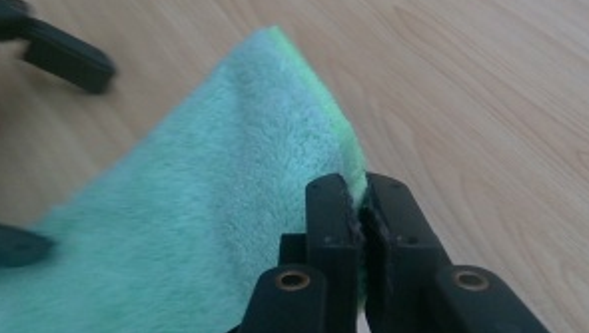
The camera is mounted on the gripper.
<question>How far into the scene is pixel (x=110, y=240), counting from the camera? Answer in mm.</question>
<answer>Approximately 181 mm.</answer>
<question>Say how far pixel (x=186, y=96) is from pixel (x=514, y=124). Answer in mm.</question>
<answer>Approximately 161 mm.</answer>
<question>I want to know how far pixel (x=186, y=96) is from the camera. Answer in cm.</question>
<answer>Approximately 22.5 cm.</answer>
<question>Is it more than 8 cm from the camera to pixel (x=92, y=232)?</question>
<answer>Yes.</answer>
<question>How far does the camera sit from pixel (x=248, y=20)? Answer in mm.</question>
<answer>Approximately 251 mm.</answer>
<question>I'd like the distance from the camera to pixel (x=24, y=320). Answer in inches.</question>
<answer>Approximately 6.5 in.</answer>
